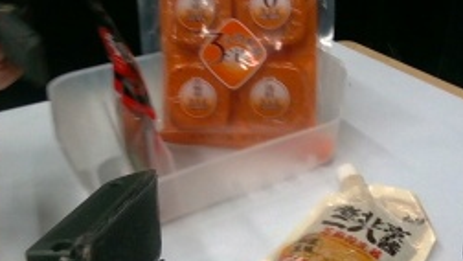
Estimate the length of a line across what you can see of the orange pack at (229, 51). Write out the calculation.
Real size ~ 14.5 cm
Edges: (162, 51), (316, 51)
Apparent size = 316 - 162 = 154 px
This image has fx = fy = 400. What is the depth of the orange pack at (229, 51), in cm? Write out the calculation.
Distance = focal length * real size / apparent size = 400 * 14.5 / 154 = 37.7 cm
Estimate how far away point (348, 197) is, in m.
0.330
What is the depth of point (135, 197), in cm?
7.5
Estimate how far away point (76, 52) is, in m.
1.151
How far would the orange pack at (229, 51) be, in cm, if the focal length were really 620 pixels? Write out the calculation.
Distance = focal length * real size / apparent size = 620 * 14.5 / 154 = 58.4 cm
